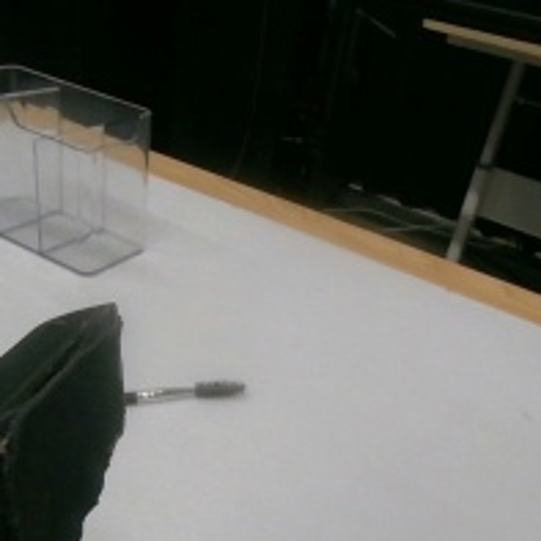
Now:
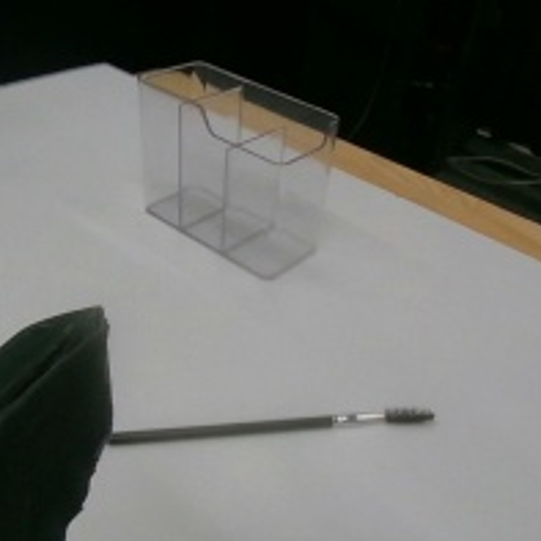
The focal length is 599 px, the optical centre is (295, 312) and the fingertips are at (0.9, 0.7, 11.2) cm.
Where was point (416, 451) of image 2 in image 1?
[226, 424]
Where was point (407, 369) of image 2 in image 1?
[226, 350]
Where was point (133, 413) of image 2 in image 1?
out of view
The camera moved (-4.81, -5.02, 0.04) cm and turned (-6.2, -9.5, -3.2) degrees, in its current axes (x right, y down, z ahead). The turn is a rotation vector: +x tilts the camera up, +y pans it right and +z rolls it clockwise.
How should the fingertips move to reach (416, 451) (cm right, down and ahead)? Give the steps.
Match in image 1: (226, 424)
Lens distortion: small
With the camera's turn undone = (226, 424) rotated by (6.2, 9.5, 3.2) degrees = (322, 356)
Parallax in y = 356 − 451 = -95 px
Pixels from centre = 356 − 312 = 44 px
Depth = (focal length × move down − pixels from centre × move ahead) ÷ parallax = (599 × (-5.02) − 44 × 0.04) ÷ (-95) = (-3006.98 − 1.76) ÷ (-95) = -3008.74 ÷ (-95) = 31.7 cm
Right of the camera = (x − centre x) × depth ÷ focal length = (416 − 295) × 31.7 ÷ 599 = 6.4 cm
Down from the camera = (y − centre y) × depth ÷ focal length = (451 − 312) × 31.7 ÷ 599 = 7.4 cm
Offset = (right, down, depth) − fingertips = (6.4, 7.4, 31.7) − (0.9, 0.7, 11.2) = (5.5, 6.7, 20.5) cm
Would closing now pinch that exact spot? no
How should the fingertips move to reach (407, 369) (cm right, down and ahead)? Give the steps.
Match in image 1: (226, 350)
Lens distortion: small
With the camera's turn undone = (226, 350) rotated by (6.2, 9.5, 3.2) degrees = (326, 284)
Parallax in y = 284 − 369 = -85 px
Pixels from centre = 284 − 312 = -28 px
Depth = (focal length × move down − pixels from centre × move ahead) ÷ parallax = (599 × (-5.02) − (-28) × 0.04) ÷ (-85) = (-3006.98 − (-1.12)) ÷ (-85) = -3005.86 ÷ (-85) = 35.4 cm
Right of the camera = (x − centre x) × depth ÷ focal length = (407 − 295) × 35.4 ÷ 599 = 6.6 cm
Down from the camera = (y − centre y) × depth ÷ focal length = (369 − 312) × 35.4 ÷ 599 = 3.4 cm
Offset = (right, down, depth) − fingertips = (6.6, 3.4, 35.4) − (0.9, 0.7, 11.2) = (5.7, 2.7, 24.2) cm
Would closing now pinch that exact spot? no
